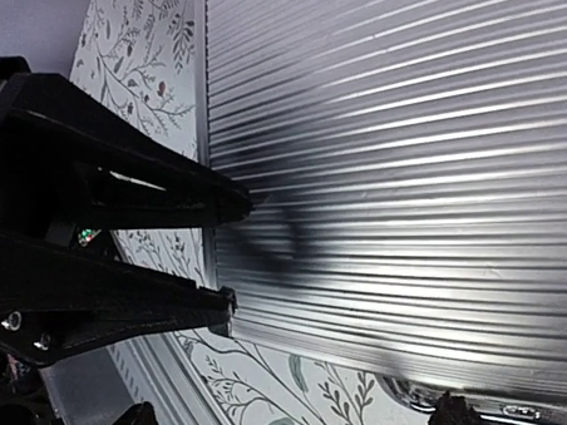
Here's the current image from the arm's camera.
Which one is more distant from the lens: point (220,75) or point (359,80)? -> point (220,75)
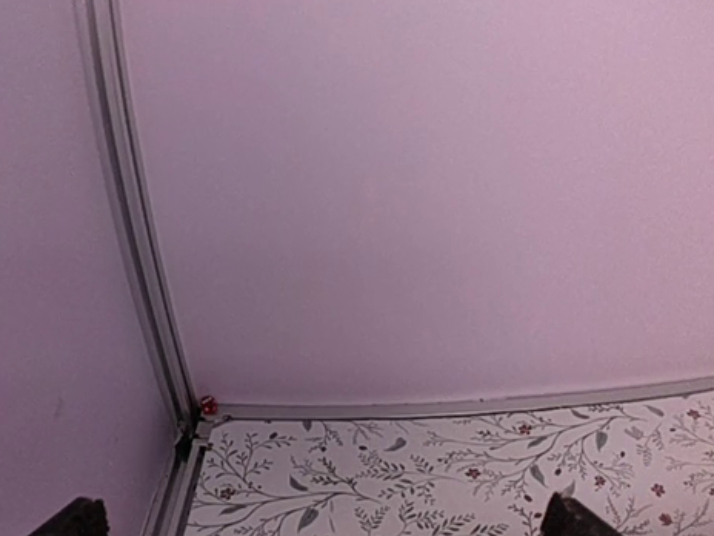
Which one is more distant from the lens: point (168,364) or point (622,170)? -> point (168,364)
